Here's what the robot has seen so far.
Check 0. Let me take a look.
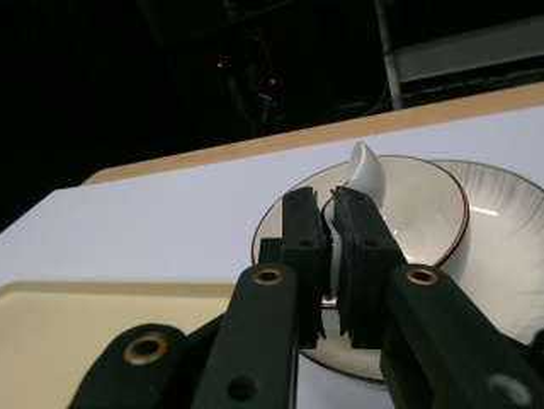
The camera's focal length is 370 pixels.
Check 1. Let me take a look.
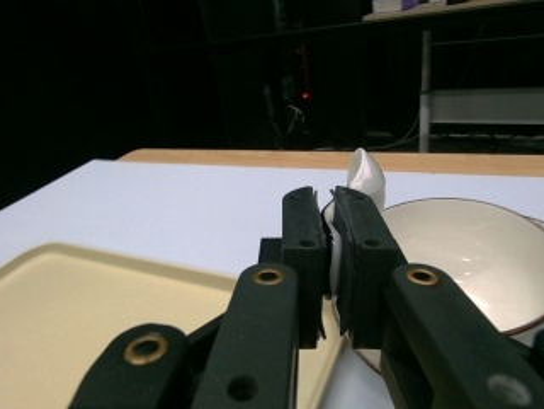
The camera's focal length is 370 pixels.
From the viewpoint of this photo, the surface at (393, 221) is 24.2 cm away.
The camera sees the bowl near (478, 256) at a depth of 22.8 cm.
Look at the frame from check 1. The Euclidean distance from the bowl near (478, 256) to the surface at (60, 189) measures 58.7 cm.
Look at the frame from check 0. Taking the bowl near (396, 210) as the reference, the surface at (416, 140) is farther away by 15.0 cm.
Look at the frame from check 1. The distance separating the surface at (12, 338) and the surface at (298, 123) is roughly 174.8 cm.
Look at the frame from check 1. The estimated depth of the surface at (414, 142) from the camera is 177.7 cm.
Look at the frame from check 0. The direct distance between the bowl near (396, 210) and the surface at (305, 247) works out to 16.0 cm.
